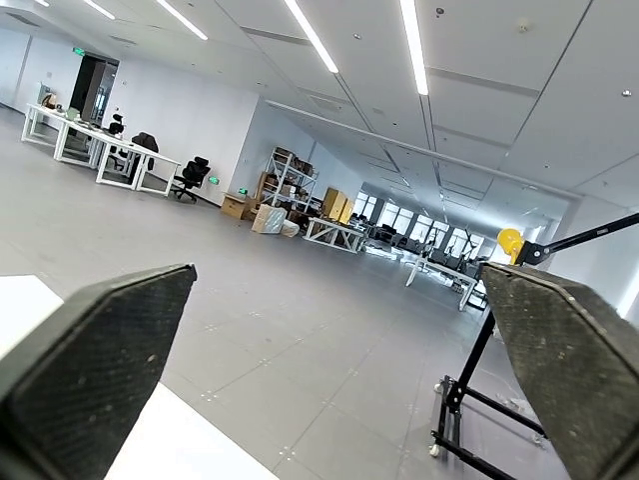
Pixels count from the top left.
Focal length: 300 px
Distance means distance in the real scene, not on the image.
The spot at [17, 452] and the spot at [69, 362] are 1.5 cm apart.
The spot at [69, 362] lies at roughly 5.5 cm from the camera.
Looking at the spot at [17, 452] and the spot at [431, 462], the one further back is the spot at [431, 462].
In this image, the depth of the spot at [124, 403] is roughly 7.0 cm.
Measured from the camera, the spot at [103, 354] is 6.3 cm away.
